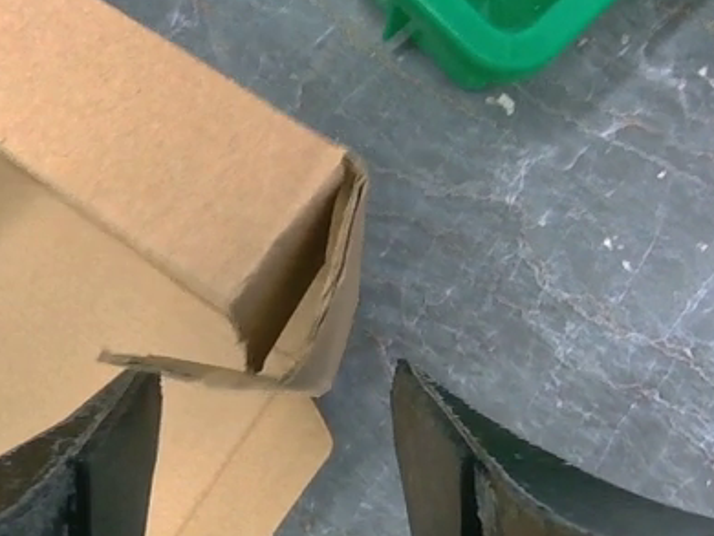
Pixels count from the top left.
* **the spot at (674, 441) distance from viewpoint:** 27 centimetres
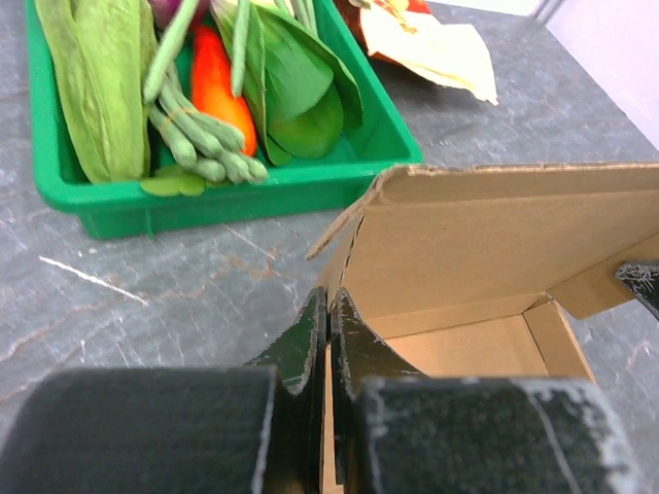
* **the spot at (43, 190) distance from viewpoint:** 20 centimetres
